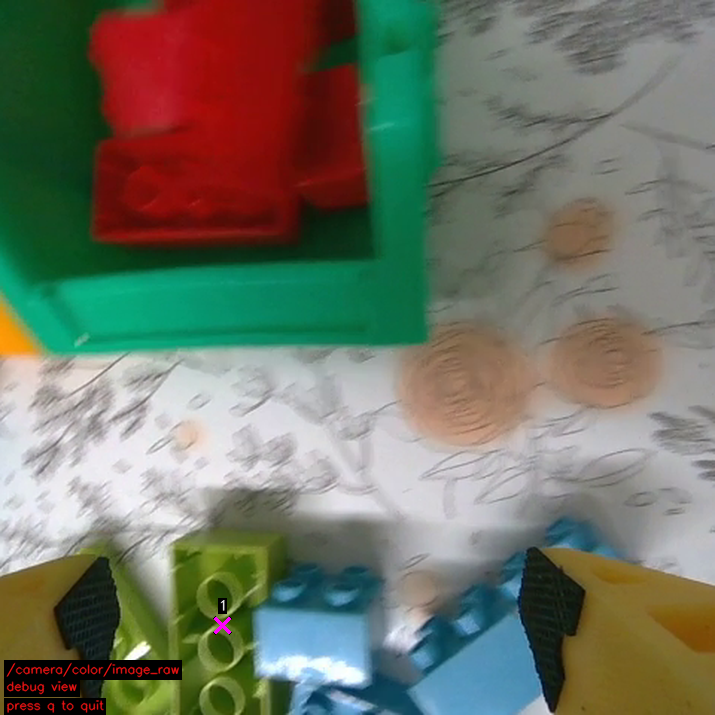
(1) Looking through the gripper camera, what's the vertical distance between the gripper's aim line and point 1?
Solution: 79 mm down
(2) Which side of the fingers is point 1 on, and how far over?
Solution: 28 mm to the left
